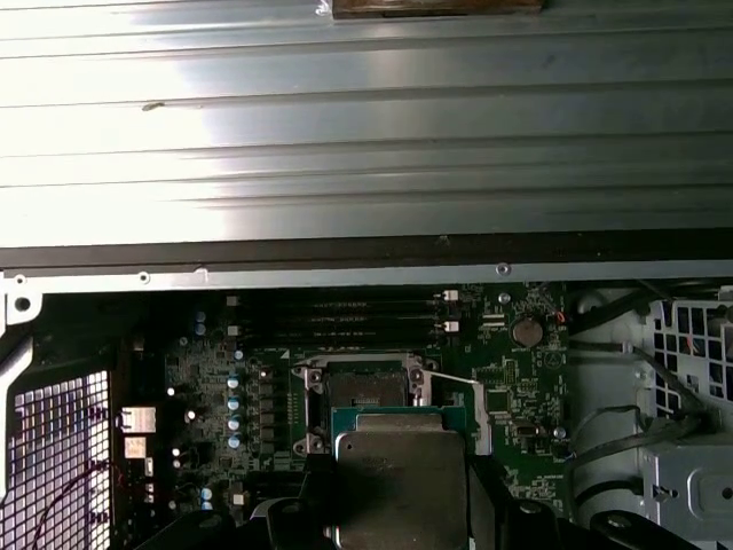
Of the spot at [590, 269] and the spot at [467, 311], nearest the camera position is the spot at [590, 269].
In camera coordinates, the spot at [136, 379] has a depth of 0.31 m.
The range from the camera to the spot at [243, 432] is 0.32 m.
The real-world distance between the spot at [467, 311] and the spot at [580, 332] is approximately 0.09 m.
As far as I can tell, the spot at [580, 332] is 0.33 m from the camera.
